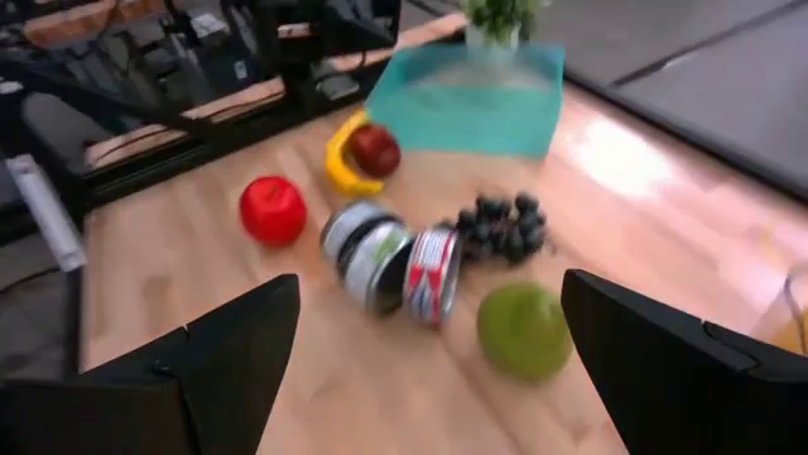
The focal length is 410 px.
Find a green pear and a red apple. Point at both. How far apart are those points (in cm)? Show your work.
Green pear: pixel (524, 331), depth ≈ 30.8 cm
Red apple: pixel (273, 207), depth ≈ 44.5 cm
Difference in the image plane ≈ 25.1 cm
Depth difference = 44.5 − 30.8 = 13.7 cm
Distance = √(difference in the image plane² + depth difference²) = √(25.1² + 13.7²) = 28.6 cm
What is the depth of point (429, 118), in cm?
53.8
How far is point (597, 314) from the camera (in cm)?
9.1
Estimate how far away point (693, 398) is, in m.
0.066
